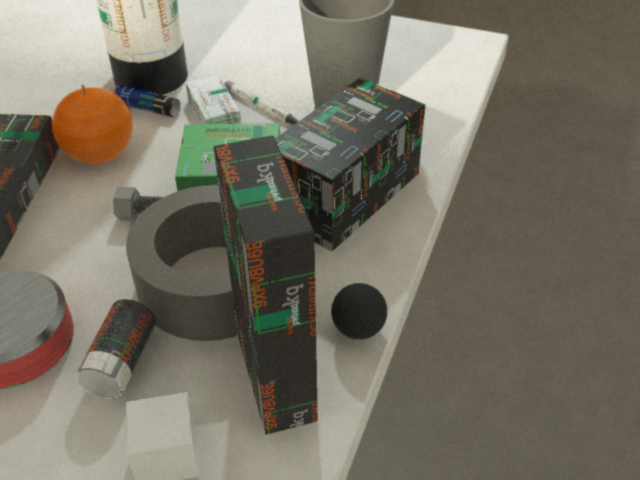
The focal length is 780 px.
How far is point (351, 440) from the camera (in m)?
0.498
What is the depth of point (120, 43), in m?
0.742
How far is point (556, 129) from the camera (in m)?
2.147
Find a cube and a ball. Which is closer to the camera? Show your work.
Cube: pixel (162, 438), depth ≈ 45.6 cm
Ball: pixel (359, 311), depth ≈ 52.9 cm
Comparison: 45.6 < 52.9
Closer to the camera: cube
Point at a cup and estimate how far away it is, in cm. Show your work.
Pixel: (344, 42)
Opposite edges: (307, 54), (383, 54)
Size in the image = 383 − 307 = 76 px
Physical size ≈ 6.9 cm
Depth = focal length × physical size ÷ size in the image = 780 × 6.9 ÷ 76 = 70.8 cm
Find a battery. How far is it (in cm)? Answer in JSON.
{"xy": [149, 101], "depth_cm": 74.8}
